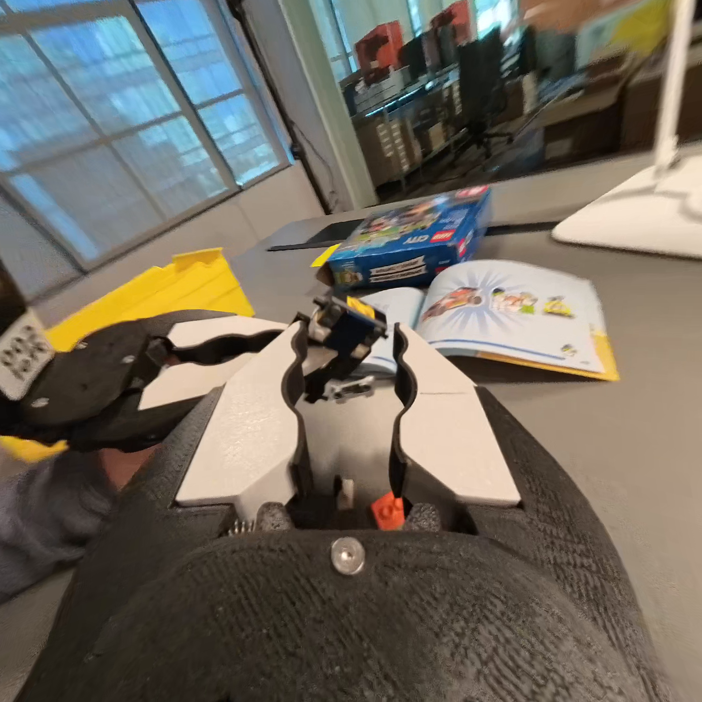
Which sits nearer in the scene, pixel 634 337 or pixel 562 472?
pixel 562 472

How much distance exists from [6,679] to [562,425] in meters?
0.35

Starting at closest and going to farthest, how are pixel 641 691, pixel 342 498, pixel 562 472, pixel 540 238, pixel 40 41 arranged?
pixel 641 691 → pixel 562 472 → pixel 342 498 → pixel 540 238 → pixel 40 41

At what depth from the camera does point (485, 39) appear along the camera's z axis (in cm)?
258.6

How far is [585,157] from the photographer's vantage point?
2.19 meters

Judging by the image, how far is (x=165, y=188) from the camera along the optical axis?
2556 mm

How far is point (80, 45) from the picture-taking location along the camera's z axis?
6.823ft

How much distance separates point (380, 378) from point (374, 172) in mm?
4010

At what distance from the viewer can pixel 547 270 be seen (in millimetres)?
253

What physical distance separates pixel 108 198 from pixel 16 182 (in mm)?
483

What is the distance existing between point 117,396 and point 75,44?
3417mm

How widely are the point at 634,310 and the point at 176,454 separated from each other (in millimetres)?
259

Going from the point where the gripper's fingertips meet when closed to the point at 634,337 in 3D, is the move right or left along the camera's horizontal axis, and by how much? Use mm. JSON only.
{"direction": "right", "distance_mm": 169}

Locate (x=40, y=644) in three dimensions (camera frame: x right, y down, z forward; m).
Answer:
(-0.189, 0.179, 0.179)

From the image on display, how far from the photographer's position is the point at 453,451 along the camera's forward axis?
0.07m

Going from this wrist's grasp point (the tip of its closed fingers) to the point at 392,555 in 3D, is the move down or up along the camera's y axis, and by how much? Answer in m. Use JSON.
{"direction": "down", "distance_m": 0.048}

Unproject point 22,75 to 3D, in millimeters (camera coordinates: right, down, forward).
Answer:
(-2153, -1805, 1933)

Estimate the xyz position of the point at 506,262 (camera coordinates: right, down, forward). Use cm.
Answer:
(12.5, -7.1, 23.7)

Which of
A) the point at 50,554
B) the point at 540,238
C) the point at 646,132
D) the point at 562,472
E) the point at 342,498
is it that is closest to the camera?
the point at 562,472

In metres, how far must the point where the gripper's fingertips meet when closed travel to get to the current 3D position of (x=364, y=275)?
0.20

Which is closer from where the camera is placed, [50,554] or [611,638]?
[611,638]

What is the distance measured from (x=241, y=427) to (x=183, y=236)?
3.13m

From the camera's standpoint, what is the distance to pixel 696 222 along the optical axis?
221 millimetres

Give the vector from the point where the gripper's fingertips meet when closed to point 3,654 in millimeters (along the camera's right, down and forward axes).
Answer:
(-218, 204, 32)

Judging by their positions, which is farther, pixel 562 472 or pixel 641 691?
pixel 562 472

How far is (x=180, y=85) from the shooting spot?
2.50 metres

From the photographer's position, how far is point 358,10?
345.7 centimetres
